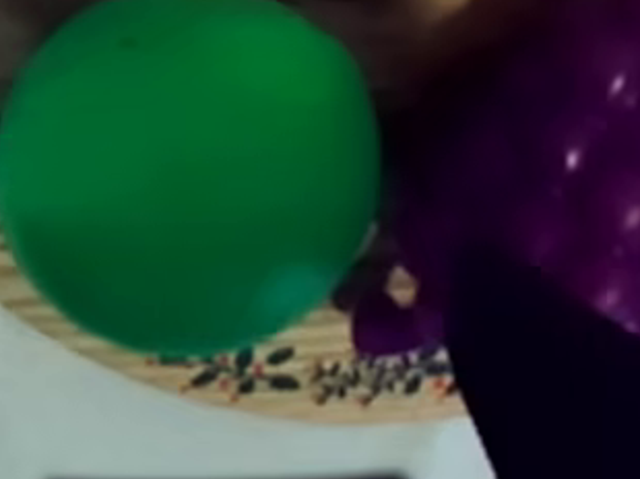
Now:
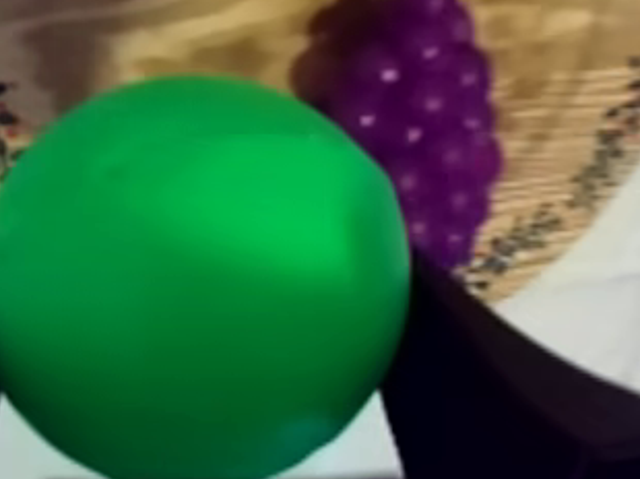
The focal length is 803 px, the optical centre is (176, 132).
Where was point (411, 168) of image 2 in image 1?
out of view
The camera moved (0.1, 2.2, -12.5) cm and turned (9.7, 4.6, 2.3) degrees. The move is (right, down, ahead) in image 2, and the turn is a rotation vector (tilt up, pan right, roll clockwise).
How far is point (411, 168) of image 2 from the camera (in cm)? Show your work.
Same point in image 1: out of view, so can't triangulate
Depth by eye ~ 27.2 cm
